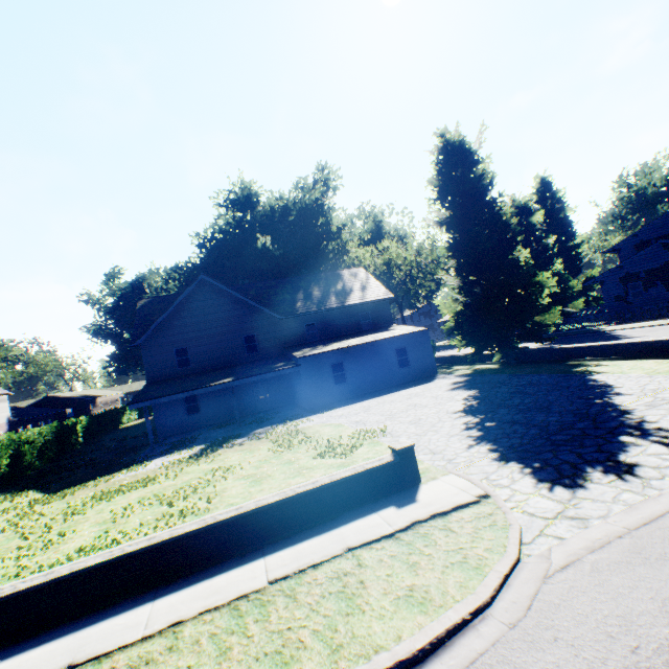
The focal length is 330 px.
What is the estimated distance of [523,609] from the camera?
383 cm

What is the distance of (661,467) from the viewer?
6.04 meters

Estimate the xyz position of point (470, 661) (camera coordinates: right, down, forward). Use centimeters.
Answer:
(139, 334, 342)

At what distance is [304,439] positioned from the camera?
14078 millimetres

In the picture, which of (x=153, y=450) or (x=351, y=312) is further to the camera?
(x=351, y=312)

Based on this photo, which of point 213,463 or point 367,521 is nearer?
point 367,521

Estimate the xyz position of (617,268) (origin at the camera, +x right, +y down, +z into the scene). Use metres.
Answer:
(27.60, -6.48, 32.66)

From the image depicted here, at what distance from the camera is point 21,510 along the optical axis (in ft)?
41.8

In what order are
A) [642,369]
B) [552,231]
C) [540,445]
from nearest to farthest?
1. [540,445]
2. [642,369]
3. [552,231]

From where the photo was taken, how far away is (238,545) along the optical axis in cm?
630

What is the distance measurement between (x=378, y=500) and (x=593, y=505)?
3.72 m

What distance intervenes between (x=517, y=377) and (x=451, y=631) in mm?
15545

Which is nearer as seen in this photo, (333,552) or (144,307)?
(333,552)

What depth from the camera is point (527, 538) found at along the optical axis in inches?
197

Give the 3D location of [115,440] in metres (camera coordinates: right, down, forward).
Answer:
(-18.29, 8.86, 27.94)

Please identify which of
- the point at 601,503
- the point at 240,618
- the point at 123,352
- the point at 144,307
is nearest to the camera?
the point at 240,618

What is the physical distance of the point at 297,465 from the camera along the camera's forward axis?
10.7m

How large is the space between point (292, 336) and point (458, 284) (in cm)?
1321

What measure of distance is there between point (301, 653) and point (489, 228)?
70.3ft

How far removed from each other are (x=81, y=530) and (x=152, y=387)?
14.0 metres

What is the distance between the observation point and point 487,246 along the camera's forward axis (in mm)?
19828

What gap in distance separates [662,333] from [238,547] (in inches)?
1041

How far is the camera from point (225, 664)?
389cm
